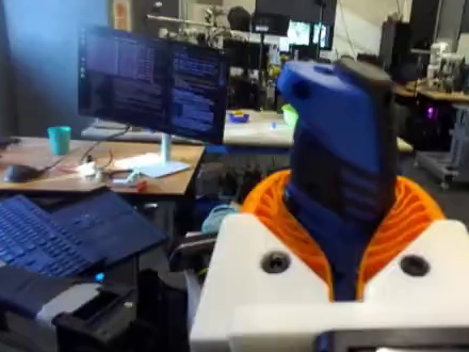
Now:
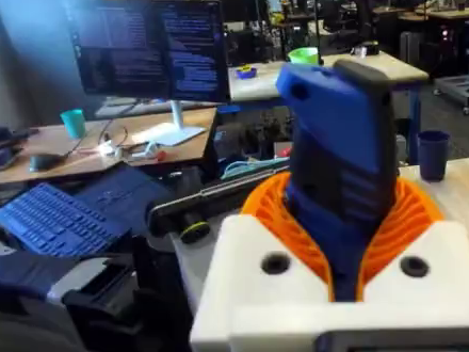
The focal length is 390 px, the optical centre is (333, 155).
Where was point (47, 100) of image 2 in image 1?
[32, 112]
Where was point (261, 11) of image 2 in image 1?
[263, 63]
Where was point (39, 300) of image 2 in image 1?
[28, 318]
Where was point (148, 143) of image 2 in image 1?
[132, 171]
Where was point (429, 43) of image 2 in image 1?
[415, 118]
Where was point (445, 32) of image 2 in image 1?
[430, 111]
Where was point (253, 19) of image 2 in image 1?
[251, 67]
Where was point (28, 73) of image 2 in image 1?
[19, 82]
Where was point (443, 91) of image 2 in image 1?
[423, 165]
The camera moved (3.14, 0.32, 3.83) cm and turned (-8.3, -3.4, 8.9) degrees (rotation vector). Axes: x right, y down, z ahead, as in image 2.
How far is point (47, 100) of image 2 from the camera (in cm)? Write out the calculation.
Same point in image 1: (32, 112)
Lens distortion: small
With the camera's turn undone = (32, 112) rotated by (8.3, 3.4, -8.9) degrees = (55, 102)
Disparity in x = 55 - 47 = 8 px, too small to triangulate
Estimated depth: about 292.7 cm
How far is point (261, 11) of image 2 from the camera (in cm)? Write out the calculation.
Same point in image 1: (263, 63)
Lens distortion: small
With the camera's turn undone = (263, 63) rotated by (8.3, 3.4, -8.9) degrees = (266, 13)
Disparity in x = 266 - 261 = 5 px, too small to triangulate
Estimated depth: about 465.0 cm
